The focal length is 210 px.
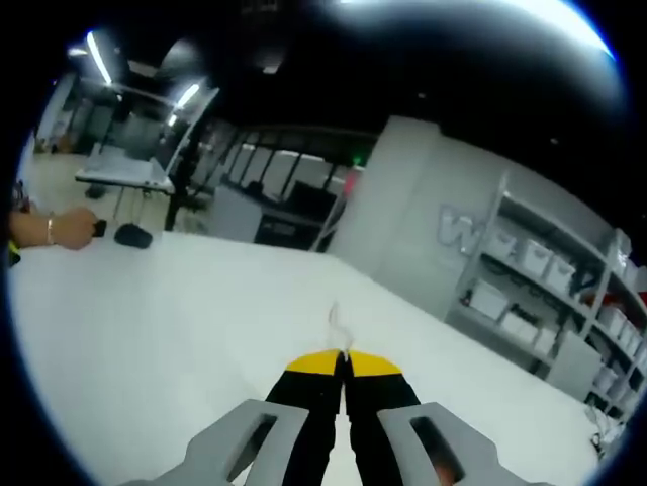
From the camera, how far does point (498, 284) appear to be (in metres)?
1.97

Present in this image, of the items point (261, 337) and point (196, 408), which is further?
point (261, 337)

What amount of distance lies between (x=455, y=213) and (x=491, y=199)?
1.765 ft

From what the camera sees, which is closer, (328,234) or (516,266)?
(516,266)

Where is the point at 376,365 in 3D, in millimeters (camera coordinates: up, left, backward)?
(-52, -18, -87)

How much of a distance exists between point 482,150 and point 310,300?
2967mm

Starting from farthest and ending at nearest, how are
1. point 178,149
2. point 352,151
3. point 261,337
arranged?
point 352,151, point 178,149, point 261,337

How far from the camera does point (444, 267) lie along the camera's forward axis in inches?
91.52

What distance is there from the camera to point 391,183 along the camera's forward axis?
2.52 meters

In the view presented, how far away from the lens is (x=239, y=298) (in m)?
0.37

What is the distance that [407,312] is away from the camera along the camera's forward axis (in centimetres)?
72.7

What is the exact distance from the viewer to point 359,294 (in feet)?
2.32

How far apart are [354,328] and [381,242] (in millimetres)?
2170

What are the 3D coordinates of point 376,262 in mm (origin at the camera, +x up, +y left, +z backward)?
(-140, -478, -2586)

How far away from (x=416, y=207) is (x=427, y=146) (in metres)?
0.83

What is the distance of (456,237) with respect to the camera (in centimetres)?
229.0

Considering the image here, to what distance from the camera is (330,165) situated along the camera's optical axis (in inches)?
135.52
